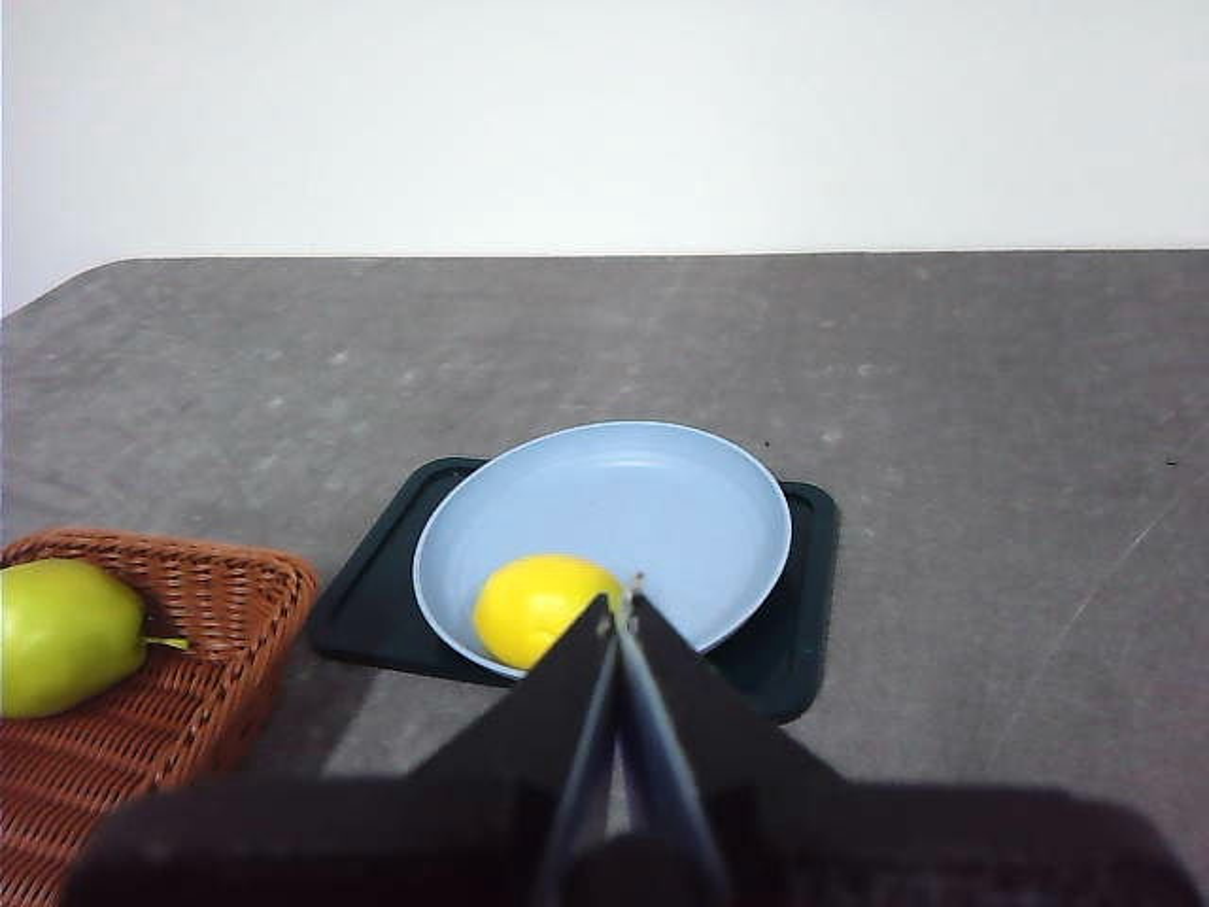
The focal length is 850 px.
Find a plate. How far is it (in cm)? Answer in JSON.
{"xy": [665, 501], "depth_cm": 49.3}
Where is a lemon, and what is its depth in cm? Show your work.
Location: (535, 596)
Endpoints: (483, 640), (592, 562)
Size in pixels = sqrt((592 - 483)^2 + (640 - 562)^2) = 134 px
Real size ≈ 6.0 cm
Depth = focal length * real size / size in pixels = 850 * 6.0 / 134 = 38.1 cm
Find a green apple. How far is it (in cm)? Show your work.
Location: (72, 637)
Endpoints: (92, 565), (92, 696)
Size in pixels = 696 - 565 = 131 px
Real size ≈ 6.3 cm
Depth = focal length * real size / size in pixels = 850 * 6.3 / 131 = 40.9 cm
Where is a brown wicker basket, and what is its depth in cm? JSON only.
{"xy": [153, 709], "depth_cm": 41.8}
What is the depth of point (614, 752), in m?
0.118
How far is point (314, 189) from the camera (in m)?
0.868
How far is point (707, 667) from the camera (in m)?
0.103
